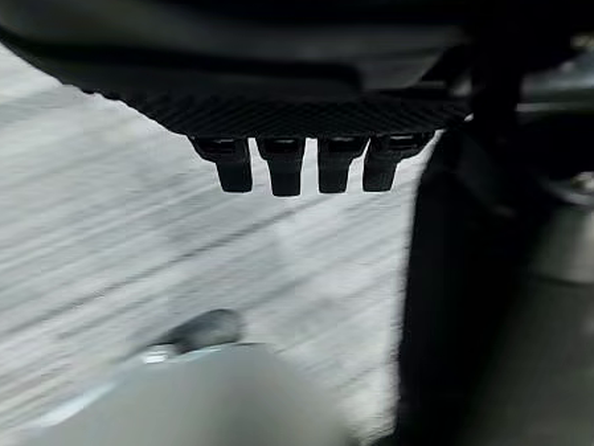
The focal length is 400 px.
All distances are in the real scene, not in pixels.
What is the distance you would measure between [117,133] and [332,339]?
44.4 centimetres

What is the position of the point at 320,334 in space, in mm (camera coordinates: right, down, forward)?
(38, 177, 623)

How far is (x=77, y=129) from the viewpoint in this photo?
584mm

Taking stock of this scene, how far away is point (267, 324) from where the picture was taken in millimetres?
606

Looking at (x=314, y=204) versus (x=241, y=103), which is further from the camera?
(x=314, y=204)

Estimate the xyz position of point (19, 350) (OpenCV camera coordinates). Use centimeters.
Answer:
(-36.3, 16.7, 53.1)

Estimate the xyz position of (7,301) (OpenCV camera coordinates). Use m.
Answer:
(-0.379, 0.103, 0.537)

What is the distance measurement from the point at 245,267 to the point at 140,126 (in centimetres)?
25.5

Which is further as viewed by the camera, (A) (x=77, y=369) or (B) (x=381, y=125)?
(A) (x=77, y=369)

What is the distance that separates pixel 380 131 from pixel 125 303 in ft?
1.86

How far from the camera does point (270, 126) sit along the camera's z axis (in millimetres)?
87

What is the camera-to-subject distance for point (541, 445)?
2.28 inches

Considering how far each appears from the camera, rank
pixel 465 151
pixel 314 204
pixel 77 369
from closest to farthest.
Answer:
pixel 465 151 < pixel 77 369 < pixel 314 204

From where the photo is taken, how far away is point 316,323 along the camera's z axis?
0.62 m

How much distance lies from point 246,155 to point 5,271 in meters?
0.55

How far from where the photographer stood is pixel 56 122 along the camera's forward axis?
0.58 meters

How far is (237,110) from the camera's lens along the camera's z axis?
0.271 feet

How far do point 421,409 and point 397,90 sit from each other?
54 mm

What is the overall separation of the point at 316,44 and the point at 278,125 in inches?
1.45

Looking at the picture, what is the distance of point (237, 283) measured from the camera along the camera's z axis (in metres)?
0.60

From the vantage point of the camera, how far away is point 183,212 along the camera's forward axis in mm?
601

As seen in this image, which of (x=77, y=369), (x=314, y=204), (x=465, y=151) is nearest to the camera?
(x=465, y=151)

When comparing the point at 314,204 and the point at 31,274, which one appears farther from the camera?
the point at 314,204
